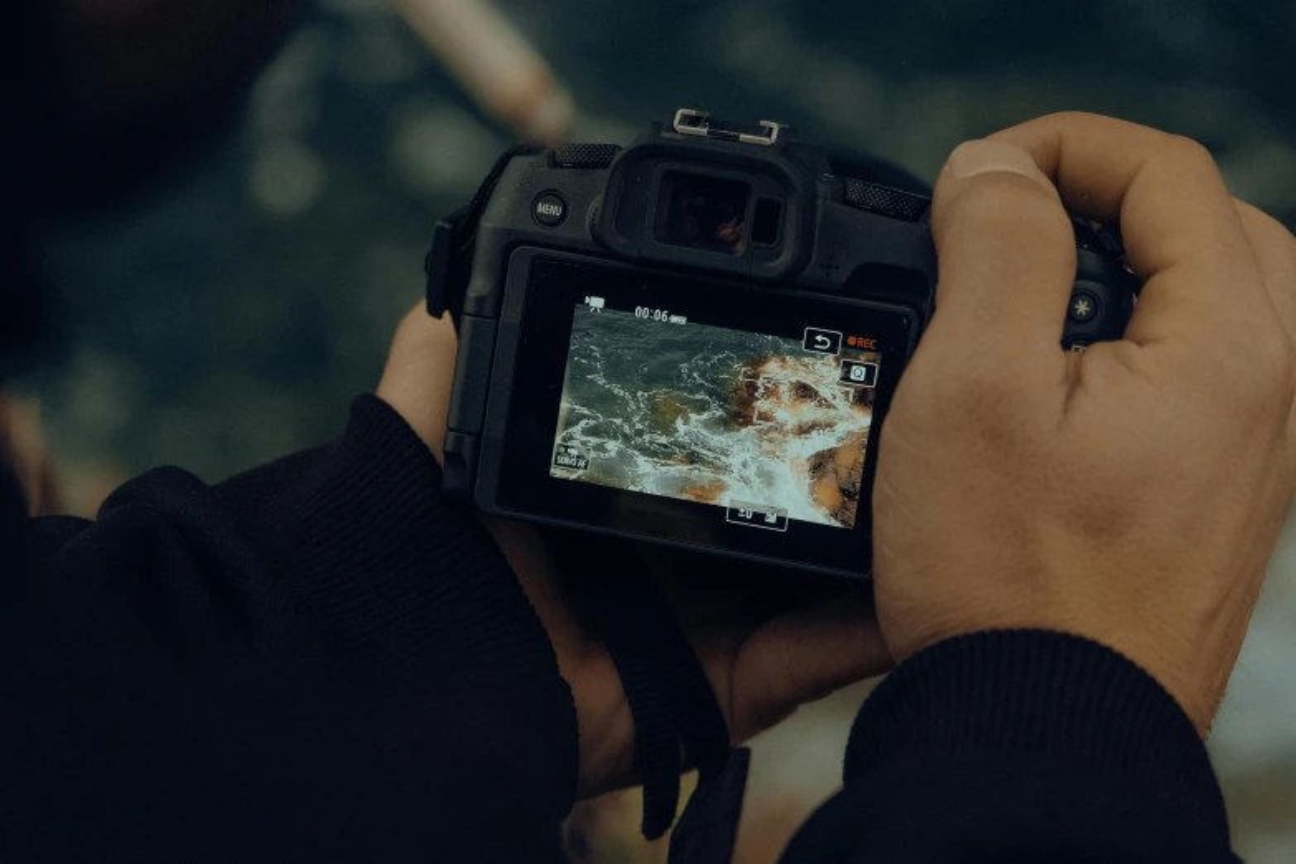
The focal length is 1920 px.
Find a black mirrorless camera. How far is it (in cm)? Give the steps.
Location: (696, 338)
Endpoints: (462, 353), (1128, 313)
Span in pixels = √((1128 - 462)² + (353 - 313)²) = 667 px
True span ≈ 12.8 cm
Depth = focal length · true span / span in pixels = 1920 · 12.8 / 667 = 36.8 cm
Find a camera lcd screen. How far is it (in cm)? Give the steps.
Location: (692, 409)
Endpoints: (497, 379), (874, 436)
Span in pixels = √((874 - 497)² + (436 - 379)²) = 381 px
True span ≈ 7.4 cm
Depth = focal length · true span / span in pixels = 1920 · 7.4 / 381 = 37.3 cm
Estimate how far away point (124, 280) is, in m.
0.529
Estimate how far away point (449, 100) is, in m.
0.519
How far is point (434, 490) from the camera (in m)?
0.390
